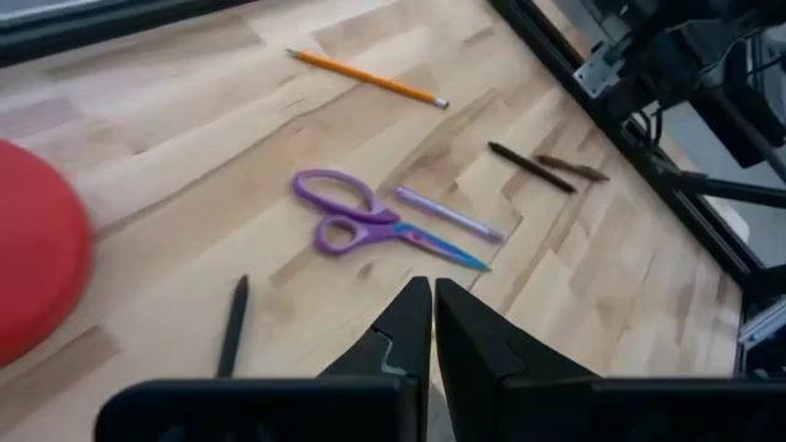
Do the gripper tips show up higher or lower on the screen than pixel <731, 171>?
Lower
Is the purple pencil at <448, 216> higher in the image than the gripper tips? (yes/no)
Yes
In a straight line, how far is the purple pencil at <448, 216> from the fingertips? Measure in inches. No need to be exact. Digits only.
12
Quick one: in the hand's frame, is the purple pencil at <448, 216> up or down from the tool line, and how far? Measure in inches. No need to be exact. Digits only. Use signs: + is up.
-3
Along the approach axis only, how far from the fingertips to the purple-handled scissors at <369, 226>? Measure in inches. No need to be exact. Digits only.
9
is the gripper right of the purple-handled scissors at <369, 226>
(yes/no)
Yes
